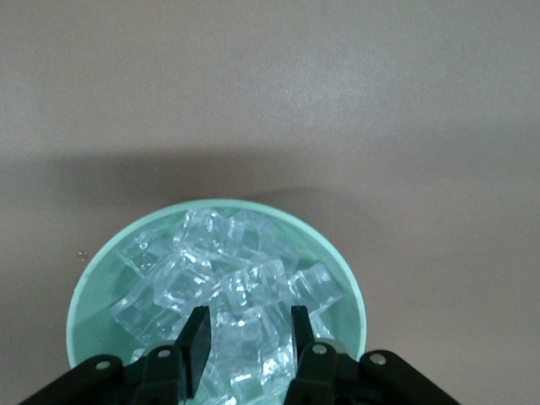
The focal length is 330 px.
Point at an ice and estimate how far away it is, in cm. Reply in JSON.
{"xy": [314, 288], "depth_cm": 16.5}
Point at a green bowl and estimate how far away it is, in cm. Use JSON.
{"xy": [93, 332], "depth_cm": 15.2}
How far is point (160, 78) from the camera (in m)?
0.170
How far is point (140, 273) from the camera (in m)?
0.163
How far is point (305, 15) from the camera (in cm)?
16.8
